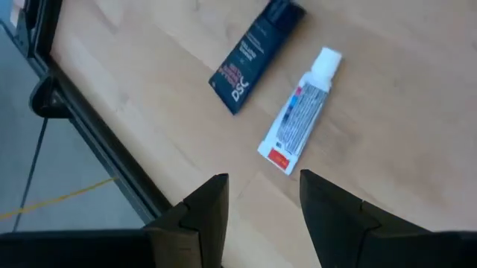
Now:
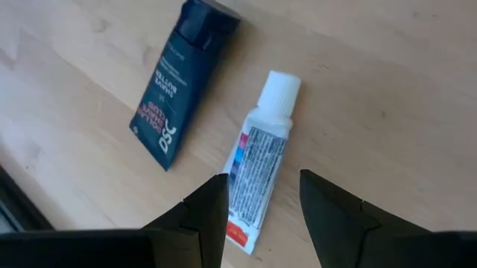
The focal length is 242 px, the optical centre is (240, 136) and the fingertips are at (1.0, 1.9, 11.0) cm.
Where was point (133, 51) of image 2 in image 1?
[219, 26]
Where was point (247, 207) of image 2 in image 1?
[292, 139]
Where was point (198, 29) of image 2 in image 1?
[279, 15]
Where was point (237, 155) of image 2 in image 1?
[292, 101]
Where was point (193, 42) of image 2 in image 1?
[274, 24]
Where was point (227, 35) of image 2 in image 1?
[296, 21]
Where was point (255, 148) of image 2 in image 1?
[306, 96]
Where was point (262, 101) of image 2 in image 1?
[315, 67]
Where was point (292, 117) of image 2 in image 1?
[332, 80]
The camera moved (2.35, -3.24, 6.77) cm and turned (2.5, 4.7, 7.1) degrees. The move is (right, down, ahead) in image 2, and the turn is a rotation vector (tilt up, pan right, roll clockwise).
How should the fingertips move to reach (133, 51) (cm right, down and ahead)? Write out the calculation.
Match in image 1: (219, 26)
Lens distortion: small
Without the rotation = (219, 26) rotated by (-2.5, -4.7, -7.1) degrees = (187, 42)
Disparity in x = 187 - 133 = 54 px
Pixels from centre = 187 - 240 = -53 px
Depth = (focal length · move right - pixels from centre · move ahead) / disparity = (242 · 2.35 - (-53) · 6.77) / 54 = (568.7 - (-358.81)) / 54 = 927.51 / 54 = 17.2 cm
Right of the camera = (x - centre x) · depth / focal length = (133 - 240) · 17.2 / 242 = -7.6 cm
Down from the camera = (y - centre y) · depth / focal length = (51 - 136) · 17.2 / 242 = -6.0 cm
Offset = (right, down, depth) - fingertips = (-7.6, -6.0, 17.2) - (1.0, 1.9, 11.0) = (-8.6, -7.9, 6.2) cm
Would the fingertips close on that exact spot? no
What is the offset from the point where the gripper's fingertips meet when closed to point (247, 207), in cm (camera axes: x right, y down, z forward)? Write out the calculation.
Match in image 1: (292, 139)
Lens distortion: small
Without the rotation = (292, 139) rotated by (-2.5, -4.7, -7.1) degrees = (272, 144)
Disparity in y = 144 - 207 = -63 px
Pixels from centre = 144 - 136 = 8 px
Depth = (focal length · move down - pixels from centre · move ahead) / disparity = (242 · (-3.24) - 8 · 6.77) / (-63) = (-784.08 - 54.16) / (-63) = -838.24 / (-63) = 13.3 cm
Right of the camera = (x - centre x) · depth / focal length = (247 - 240) · 13.3 / 242 = 0.4 cm
Down from the camera = (y - centre y) · depth / focal length = (207 - 136) · 13.3 / 242 = 3.9 cm
Offset = (right, down, depth) - fingertips = (0.4, 3.9, 13.3) - (1.0, 1.9, 11.0) = (-0.6, 2.0, 2.3) cm
Would the fingertips close on that exact spot? no
